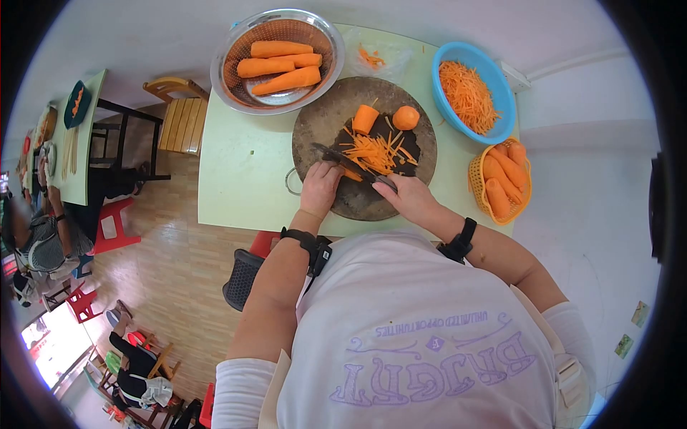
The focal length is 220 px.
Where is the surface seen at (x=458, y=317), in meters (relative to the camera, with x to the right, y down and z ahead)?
(0.118, 0.102, 0.160)

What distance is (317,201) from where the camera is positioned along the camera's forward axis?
0.424 m

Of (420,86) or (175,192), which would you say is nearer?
(420,86)

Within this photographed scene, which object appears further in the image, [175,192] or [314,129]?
[175,192]

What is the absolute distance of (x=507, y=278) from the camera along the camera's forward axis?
248mm

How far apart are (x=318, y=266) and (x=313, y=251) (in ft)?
0.101

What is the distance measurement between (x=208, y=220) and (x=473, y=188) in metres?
0.724

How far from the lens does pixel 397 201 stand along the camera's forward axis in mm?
375

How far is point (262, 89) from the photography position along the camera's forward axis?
1.470 ft

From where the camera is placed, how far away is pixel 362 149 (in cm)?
45.9

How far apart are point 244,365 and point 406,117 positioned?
19.65 inches

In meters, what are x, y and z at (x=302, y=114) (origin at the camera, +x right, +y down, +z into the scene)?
(-0.064, -0.209, 0.457)

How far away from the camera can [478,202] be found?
528 mm

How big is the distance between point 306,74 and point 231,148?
0.254 m

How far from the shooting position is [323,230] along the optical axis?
0.512m

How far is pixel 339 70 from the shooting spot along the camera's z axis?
1.275 feet

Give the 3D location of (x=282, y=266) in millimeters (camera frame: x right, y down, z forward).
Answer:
(-76, 93, 329)

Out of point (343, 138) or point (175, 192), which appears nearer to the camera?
point (343, 138)

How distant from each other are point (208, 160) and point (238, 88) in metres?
0.198

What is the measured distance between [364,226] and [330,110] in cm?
28.4

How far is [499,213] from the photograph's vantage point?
0.469 m
